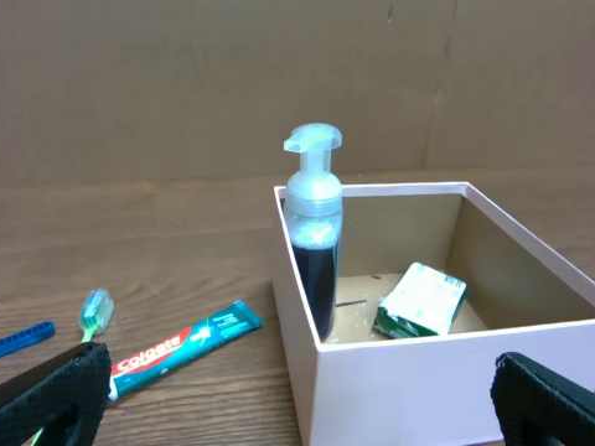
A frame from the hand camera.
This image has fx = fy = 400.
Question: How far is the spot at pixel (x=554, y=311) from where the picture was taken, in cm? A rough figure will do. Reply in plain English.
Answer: Measured from the camera, the spot at pixel (x=554, y=311) is 28cm away.

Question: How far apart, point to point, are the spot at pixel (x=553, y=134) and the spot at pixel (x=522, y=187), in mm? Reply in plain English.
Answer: The spot at pixel (x=553, y=134) and the spot at pixel (x=522, y=187) sit about 170mm from each other.

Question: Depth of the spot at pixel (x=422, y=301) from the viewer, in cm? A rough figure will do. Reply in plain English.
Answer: The spot at pixel (x=422, y=301) has a depth from the camera of 33cm.

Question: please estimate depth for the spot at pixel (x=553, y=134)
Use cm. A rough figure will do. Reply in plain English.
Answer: In camera coordinates, the spot at pixel (x=553, y=134) has a depth of 71cm.

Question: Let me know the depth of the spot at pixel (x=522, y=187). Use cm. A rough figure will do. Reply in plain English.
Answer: In this image, the depth of the spot at pixel (x=522, y=187) is roughly 62cm.

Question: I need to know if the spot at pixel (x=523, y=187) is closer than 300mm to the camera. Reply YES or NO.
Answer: NO

